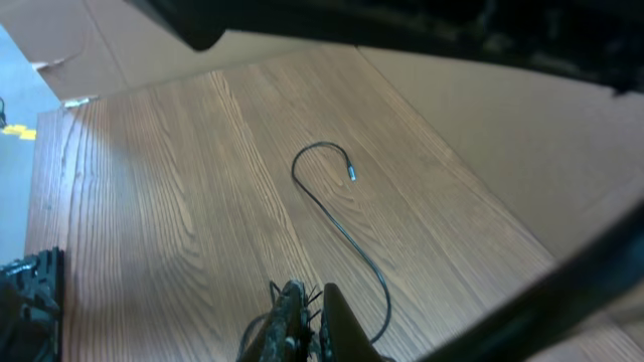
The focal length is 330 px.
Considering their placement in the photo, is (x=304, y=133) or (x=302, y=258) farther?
(x=304, y=133)

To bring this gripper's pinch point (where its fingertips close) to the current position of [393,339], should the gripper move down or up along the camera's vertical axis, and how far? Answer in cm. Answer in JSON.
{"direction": "down", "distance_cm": 19.5}

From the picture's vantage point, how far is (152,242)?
551 mm

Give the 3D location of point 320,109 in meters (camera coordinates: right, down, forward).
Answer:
(0.004, -0.166, 0.770)

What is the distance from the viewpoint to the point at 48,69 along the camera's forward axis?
71.5cm

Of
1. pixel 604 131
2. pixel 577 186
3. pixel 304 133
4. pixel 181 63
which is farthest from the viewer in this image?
pixel 181 63

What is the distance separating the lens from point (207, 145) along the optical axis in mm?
692

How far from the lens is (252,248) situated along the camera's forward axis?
0.548 metres

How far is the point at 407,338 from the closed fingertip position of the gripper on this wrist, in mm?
439

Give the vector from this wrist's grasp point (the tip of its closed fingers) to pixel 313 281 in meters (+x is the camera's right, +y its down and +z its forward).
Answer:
(-0.009, 0.126, 0.421)

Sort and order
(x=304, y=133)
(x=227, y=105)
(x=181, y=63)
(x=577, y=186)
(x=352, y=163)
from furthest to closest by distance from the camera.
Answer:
(x=181, y=63)
(x=227, y=105)
(x=304, y=133)
(x=352, y=163)
(x=577, y=186)

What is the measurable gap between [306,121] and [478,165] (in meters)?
0.373

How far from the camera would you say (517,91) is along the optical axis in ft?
1.701

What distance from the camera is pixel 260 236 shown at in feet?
1.843

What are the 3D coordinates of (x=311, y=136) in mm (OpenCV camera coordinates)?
(-16, -94, 713)

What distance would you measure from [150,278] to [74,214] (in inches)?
8.18

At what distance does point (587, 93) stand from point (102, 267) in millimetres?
757

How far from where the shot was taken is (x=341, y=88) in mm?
818

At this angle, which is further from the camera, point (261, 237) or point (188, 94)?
point (188, 94)

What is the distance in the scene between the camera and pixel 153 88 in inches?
31.69

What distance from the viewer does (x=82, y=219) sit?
0.577 meters

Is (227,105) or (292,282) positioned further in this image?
(227,105)

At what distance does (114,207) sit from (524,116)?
0.725 metres

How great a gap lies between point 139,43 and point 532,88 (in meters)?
0.807

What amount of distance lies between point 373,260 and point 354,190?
145mm

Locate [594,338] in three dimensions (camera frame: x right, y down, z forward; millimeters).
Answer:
(400, 231, 471)

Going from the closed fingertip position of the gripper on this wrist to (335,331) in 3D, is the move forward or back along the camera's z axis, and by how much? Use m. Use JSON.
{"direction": "back", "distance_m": 0.029}
